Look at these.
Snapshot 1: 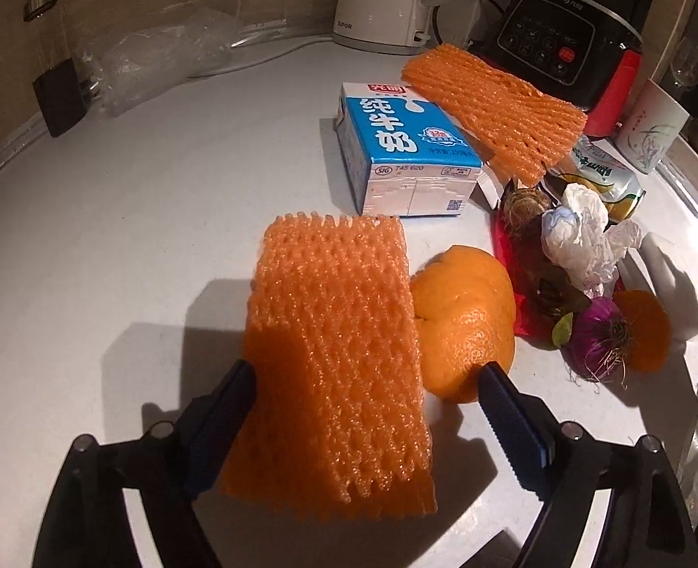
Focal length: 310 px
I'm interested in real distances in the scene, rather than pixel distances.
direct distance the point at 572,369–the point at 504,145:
14 cm
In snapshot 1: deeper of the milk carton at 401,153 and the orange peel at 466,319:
The milk carton
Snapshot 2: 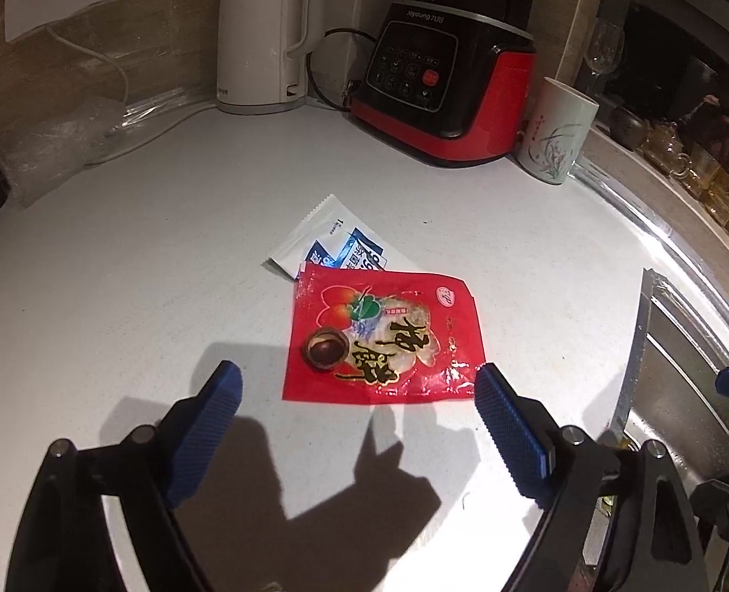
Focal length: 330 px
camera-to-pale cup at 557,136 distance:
34 cm
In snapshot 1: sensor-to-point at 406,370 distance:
11 cm
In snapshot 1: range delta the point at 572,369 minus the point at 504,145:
-3 cm
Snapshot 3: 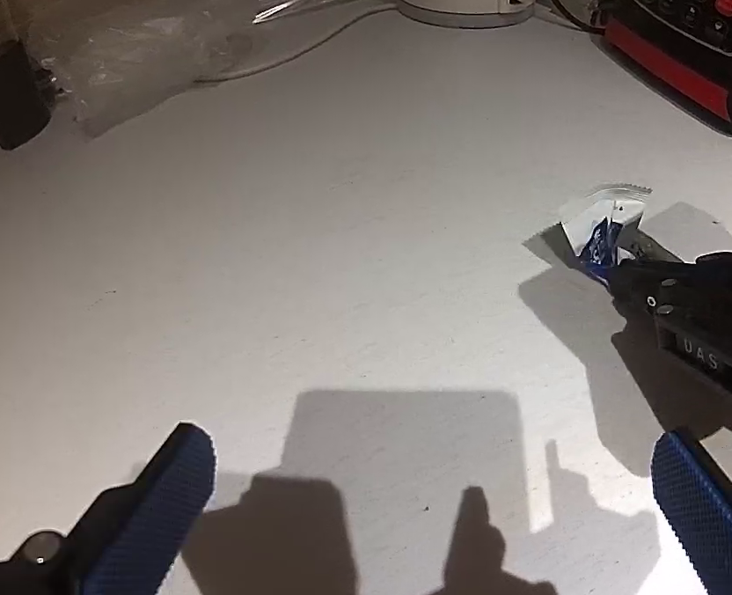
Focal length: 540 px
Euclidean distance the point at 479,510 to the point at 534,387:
6 cm
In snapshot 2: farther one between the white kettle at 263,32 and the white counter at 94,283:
The white kettle
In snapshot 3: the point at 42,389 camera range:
26 cm
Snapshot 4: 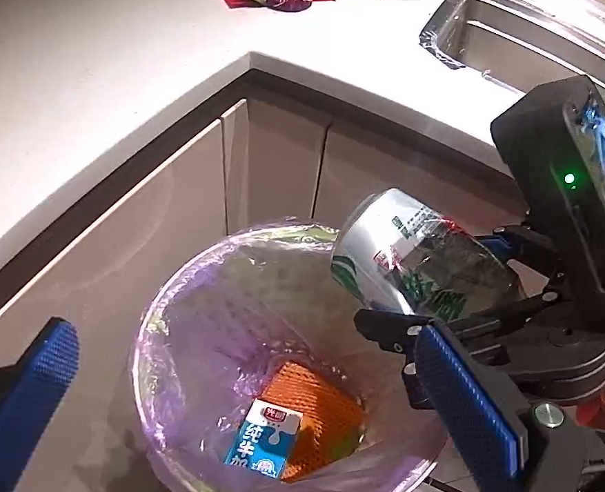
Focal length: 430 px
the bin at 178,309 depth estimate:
35 cm
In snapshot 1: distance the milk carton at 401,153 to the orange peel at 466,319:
8 cm
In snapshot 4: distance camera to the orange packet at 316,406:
50 cm
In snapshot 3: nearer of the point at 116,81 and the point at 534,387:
The point at 534,387
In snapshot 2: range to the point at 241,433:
15 cm
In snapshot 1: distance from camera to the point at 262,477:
9 cm
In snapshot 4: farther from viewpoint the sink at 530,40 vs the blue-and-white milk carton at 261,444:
The sink
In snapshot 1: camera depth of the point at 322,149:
21 cm
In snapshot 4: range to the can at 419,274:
21 cm
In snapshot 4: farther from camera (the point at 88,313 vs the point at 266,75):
The point at 266,75
